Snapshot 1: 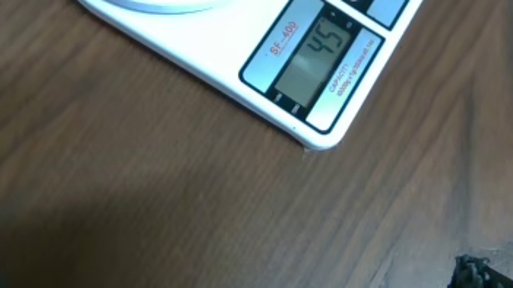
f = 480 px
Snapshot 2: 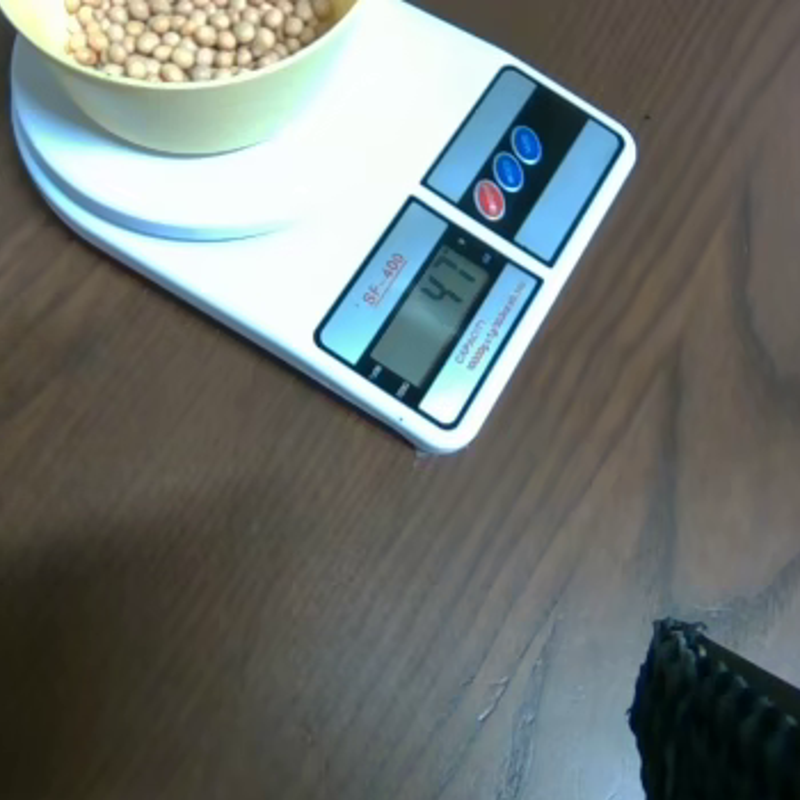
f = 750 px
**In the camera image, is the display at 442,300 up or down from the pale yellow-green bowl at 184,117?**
Down

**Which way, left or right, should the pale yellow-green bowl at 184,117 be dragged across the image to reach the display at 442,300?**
Right

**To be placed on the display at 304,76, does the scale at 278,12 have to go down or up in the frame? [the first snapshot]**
Down

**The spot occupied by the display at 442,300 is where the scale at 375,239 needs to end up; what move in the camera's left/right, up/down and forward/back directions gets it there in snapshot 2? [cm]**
Right: 2.2 centimeters, down: 2.2 centimeters, back: 0.3 centimeters

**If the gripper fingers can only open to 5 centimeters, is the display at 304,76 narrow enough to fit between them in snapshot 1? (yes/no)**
Yes

